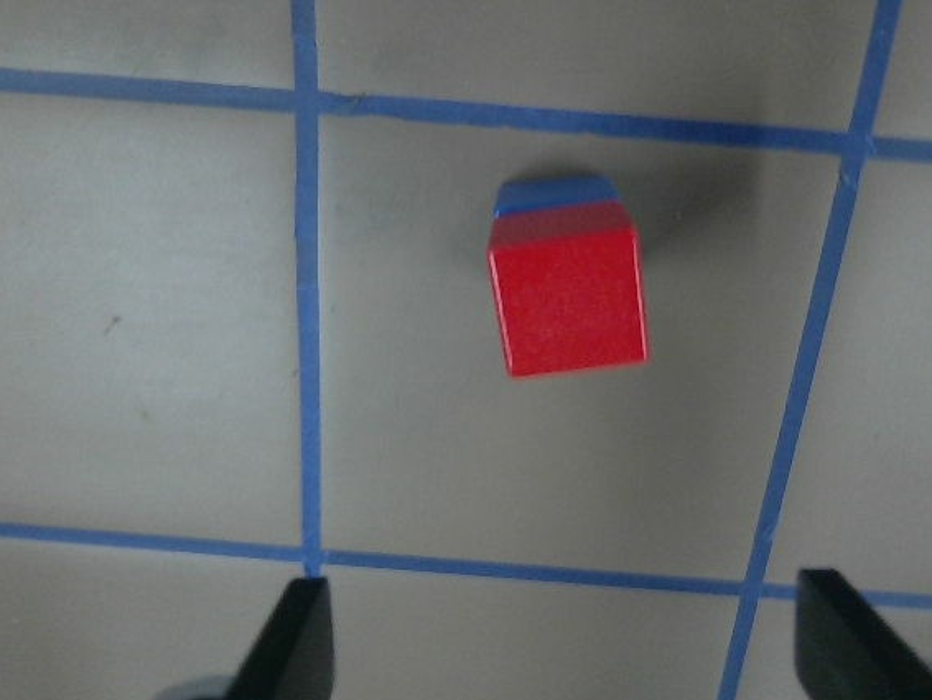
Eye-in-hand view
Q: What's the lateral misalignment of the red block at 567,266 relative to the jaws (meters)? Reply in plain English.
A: To line the gripper up with the red block at 567,266, it needs to move 0.009 m to the right.
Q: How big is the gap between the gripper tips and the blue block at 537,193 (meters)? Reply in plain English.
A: The blue block at 537,193 sits 0.189 m from the gripper's fingertips.
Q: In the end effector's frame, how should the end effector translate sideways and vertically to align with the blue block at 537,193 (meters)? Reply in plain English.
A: The alignment correction needed for the blue block at 537,193 in the gripper frame is 0.002 m to the right and 0.095 m up.
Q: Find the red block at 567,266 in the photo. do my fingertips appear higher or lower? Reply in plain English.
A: The fingertips are lower in the photo.
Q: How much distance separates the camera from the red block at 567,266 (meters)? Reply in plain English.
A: The camera sees the red block at 567,266 at a depth of 0.256 m.
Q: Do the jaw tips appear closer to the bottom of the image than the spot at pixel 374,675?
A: No.
